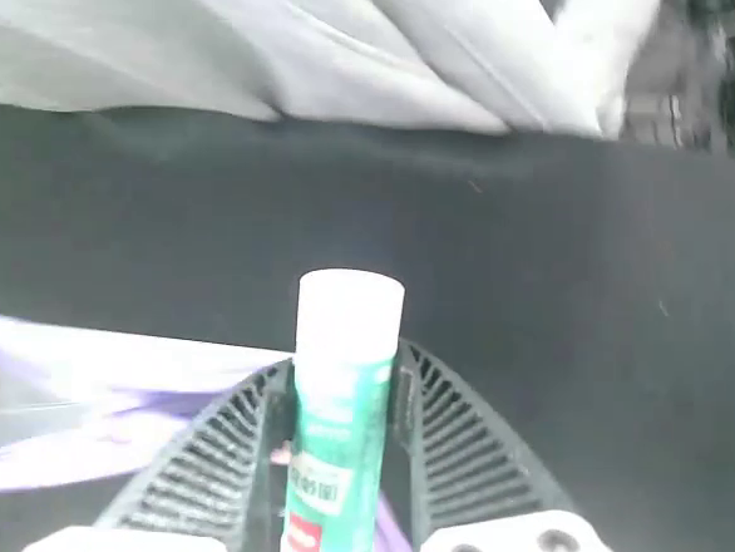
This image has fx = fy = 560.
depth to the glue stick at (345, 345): 0.12 metres
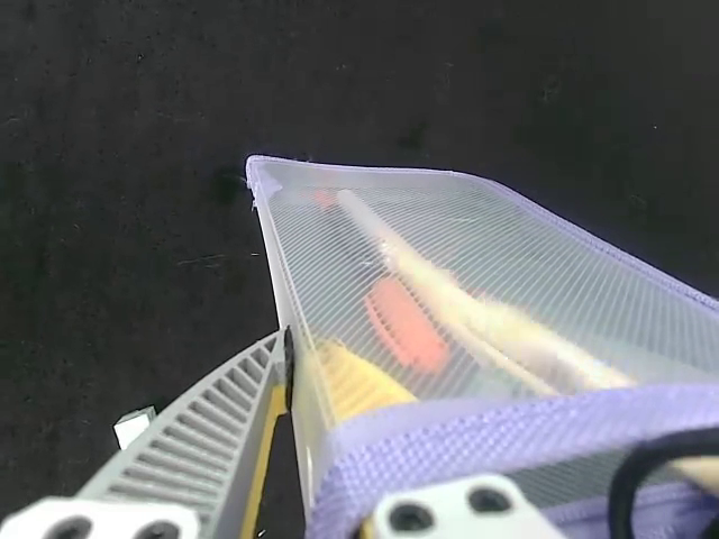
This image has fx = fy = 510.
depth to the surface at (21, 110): 0.29 metres
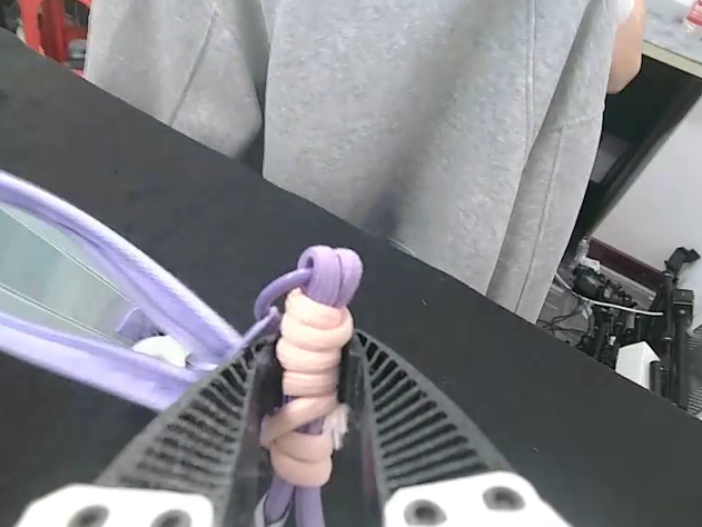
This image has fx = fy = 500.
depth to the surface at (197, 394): 0.11 metres
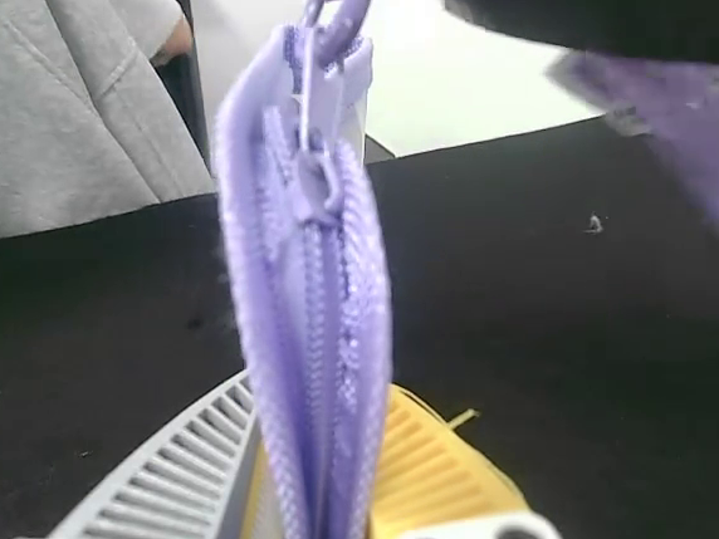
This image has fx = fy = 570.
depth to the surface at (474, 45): 0.98 metres
